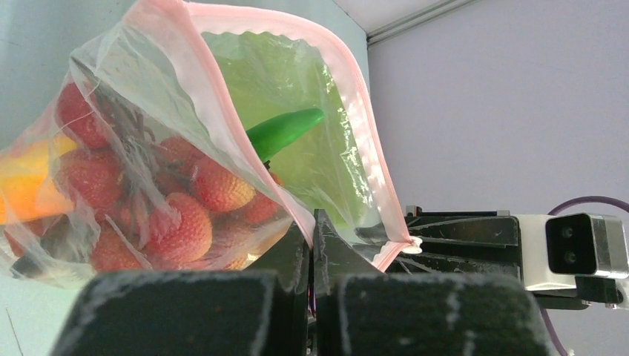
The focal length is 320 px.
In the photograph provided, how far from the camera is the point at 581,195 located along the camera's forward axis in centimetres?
63.8

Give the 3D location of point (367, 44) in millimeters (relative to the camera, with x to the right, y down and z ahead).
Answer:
(155, -410, 970)

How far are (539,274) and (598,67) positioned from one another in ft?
2.14

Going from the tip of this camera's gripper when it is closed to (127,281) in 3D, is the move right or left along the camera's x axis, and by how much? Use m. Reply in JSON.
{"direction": "left", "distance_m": 0.019}

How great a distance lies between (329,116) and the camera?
18.7 cm

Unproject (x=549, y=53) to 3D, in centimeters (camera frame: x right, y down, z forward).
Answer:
(51.4, -27.8, 69.9)

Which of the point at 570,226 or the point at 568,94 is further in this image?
the point at 568,94

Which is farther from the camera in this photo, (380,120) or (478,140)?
(380,120)

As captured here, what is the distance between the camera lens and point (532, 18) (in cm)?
72.6

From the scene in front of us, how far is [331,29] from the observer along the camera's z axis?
0.77 m

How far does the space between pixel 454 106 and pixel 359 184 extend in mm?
704

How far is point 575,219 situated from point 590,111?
59.2 cm

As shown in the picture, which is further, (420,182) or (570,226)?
(420,182)

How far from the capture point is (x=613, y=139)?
0.62 m

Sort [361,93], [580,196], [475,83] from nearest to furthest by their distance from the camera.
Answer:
[361,93], [580,196], [475,83]

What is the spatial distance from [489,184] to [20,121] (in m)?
0.81

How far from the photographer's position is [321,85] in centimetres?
17.2

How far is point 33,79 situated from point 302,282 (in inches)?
14.44

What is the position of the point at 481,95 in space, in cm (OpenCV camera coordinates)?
(40.2, -20.3, 77.3)

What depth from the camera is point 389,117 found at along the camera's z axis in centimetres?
91.3

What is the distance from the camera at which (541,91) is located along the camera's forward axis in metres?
0.70

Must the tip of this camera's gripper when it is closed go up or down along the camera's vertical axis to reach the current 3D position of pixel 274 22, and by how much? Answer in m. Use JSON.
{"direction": "up", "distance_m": 0.088}

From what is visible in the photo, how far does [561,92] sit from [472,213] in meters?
0.61

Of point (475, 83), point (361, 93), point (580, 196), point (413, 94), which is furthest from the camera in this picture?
point (413, 94)

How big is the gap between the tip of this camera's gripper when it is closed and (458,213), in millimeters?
176

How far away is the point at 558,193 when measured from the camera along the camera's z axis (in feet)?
2.17

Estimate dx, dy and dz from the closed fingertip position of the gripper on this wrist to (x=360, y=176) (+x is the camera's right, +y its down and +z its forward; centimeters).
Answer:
(3.0, -2.1, 5.7)
